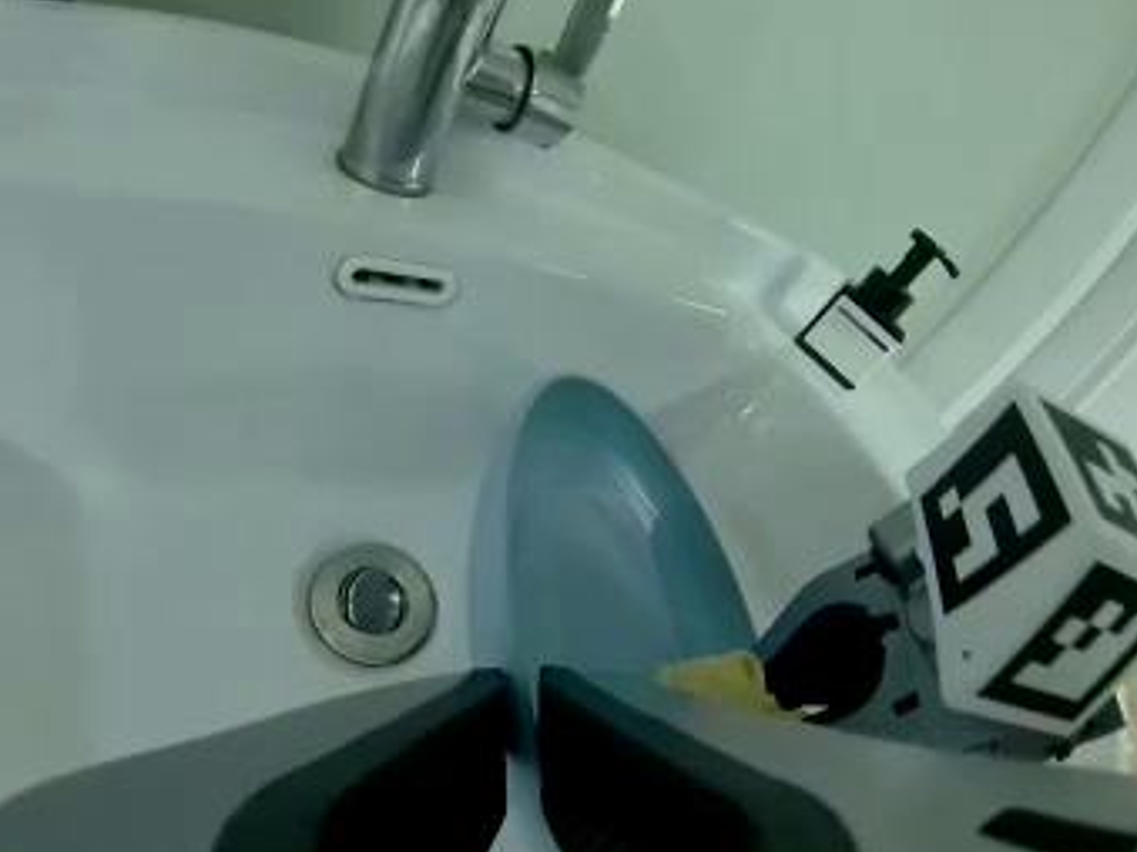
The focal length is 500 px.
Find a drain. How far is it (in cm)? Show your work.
Position in the image: (367, 602)
Endpoints: (306, 605), (434, 605)
Apparent span = 434 - 306 = 128 px
Physical span ≈ 6.2 cm
Distance = focal length × physical span / apparent span = 500 × 6.2 / 128 = 24.2 cm
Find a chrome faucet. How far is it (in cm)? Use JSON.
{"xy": [444, 68], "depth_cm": 18.7}
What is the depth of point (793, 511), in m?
0.335
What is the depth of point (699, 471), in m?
0.373
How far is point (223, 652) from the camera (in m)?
0.188
